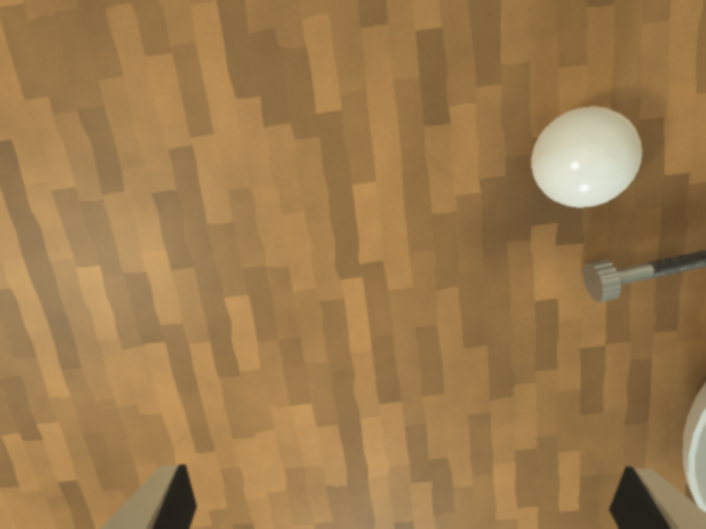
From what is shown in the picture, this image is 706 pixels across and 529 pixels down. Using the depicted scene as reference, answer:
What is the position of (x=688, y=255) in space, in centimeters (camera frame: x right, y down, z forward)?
(15.4, -0.4, 20.6)

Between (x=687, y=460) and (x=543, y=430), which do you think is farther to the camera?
(x=543, y=430)

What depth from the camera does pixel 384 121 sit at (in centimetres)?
20.2

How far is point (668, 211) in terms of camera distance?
8.28 inches

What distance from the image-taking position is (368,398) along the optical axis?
24.1 cm

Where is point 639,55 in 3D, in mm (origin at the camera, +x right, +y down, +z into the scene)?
(123, -90, 193)

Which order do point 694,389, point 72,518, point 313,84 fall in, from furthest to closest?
point 72,518 → point 694,389 → point 313,84

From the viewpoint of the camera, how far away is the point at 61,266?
0.735ft

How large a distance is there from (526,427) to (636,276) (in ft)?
0.32

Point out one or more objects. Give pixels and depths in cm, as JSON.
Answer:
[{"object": "ball", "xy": [586, 156], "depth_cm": 16.7}, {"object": "bolt", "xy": [610, 278], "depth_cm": 20.1}]

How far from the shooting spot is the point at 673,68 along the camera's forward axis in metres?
0.19

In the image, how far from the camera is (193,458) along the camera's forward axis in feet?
0.83

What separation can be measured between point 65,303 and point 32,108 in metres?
0.10

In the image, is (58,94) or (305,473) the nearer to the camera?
(58,94)

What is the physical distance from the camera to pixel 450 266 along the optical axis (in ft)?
0.72

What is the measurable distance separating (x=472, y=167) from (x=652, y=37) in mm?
90

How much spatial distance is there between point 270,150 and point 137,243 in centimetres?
8.1

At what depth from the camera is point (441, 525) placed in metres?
0.26
